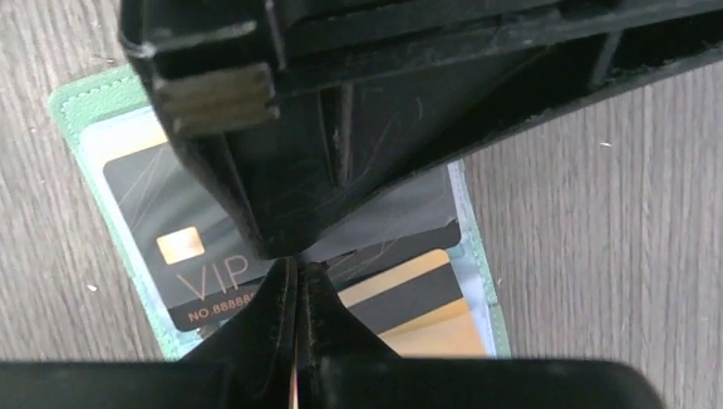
**Which is farther out, the point at (621, 360) or the point at (688, 30)? Reply in plain English.**
Probably the point at (621, 360).

**what is distance of the point at (441, 241) to the camera
Reply in plain English.**
Close to 15.7 cm.

**Would you say the point at (293, 203) or the point at (309, 349) is farther from the camera? Reply in plain English.**
The point at (293, 203) is the more distant one.

**Range to the point at (633, 153)? Reply in plain English.**
Looks like 17.7 cm.

